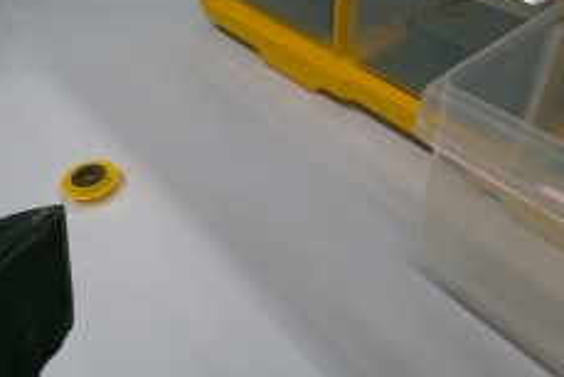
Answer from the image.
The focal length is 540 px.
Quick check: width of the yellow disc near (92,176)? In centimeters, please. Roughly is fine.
Approx. 3cm.
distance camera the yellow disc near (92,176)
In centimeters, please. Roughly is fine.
Approx. 28cm.
